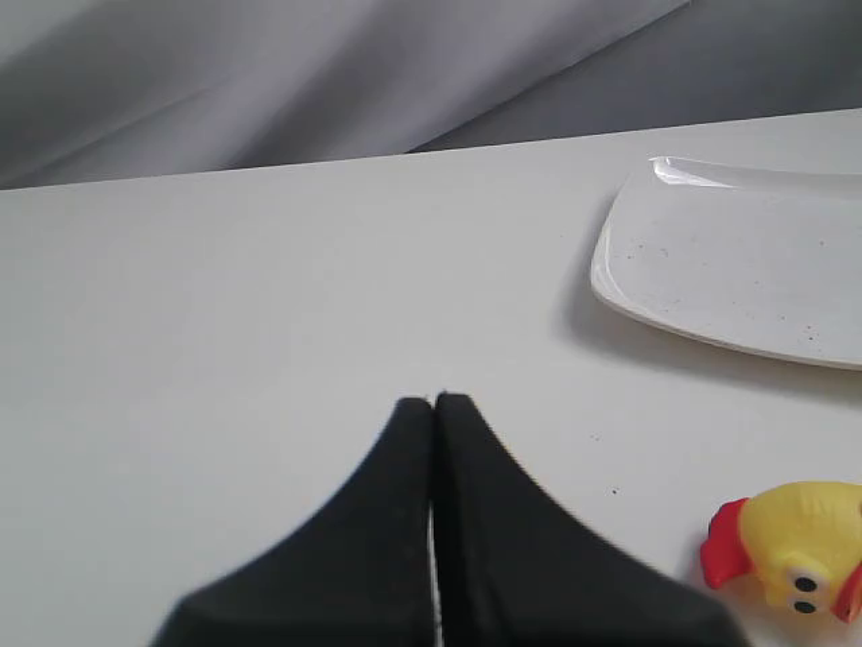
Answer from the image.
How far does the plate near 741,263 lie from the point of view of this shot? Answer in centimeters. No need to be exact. about 44 cm
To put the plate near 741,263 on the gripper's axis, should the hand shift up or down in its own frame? down
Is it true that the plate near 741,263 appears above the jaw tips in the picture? yes
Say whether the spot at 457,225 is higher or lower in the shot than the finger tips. higher
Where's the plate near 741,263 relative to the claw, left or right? right
